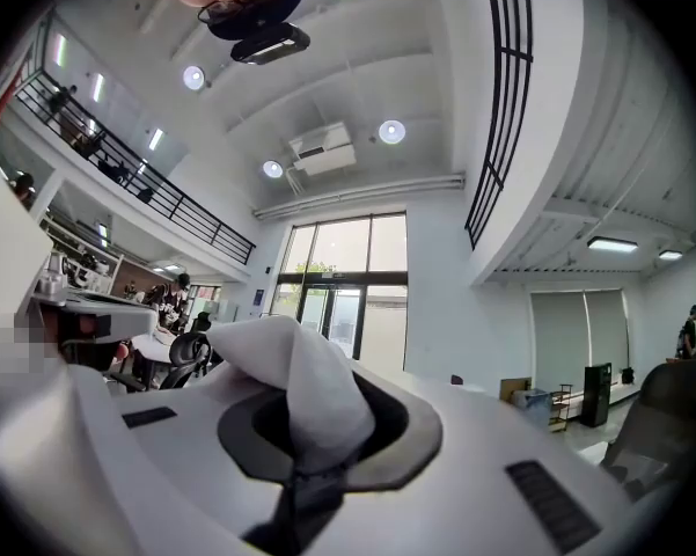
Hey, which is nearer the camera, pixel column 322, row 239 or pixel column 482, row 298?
pixel column 482, row 298
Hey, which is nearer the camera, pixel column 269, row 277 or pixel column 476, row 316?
pixel column 476, row 316
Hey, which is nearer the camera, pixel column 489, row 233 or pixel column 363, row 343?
pixel column 489, row 233
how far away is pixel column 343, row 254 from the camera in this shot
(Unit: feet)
14.7 ft
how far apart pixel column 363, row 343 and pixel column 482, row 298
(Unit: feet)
8.3 ft
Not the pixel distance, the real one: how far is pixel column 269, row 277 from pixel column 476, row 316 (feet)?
16.7 ft
